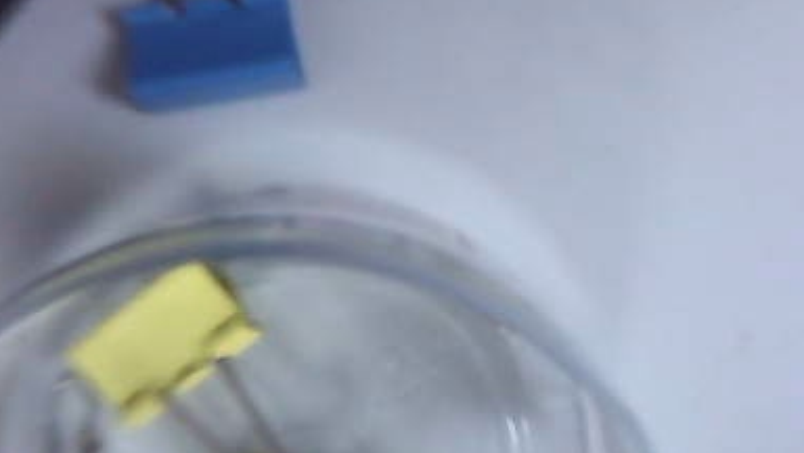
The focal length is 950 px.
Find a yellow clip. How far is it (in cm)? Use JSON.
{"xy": [153, 349], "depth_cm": 14.8}
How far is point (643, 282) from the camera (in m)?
0.16
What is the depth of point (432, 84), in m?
0.15
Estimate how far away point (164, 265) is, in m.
0.15
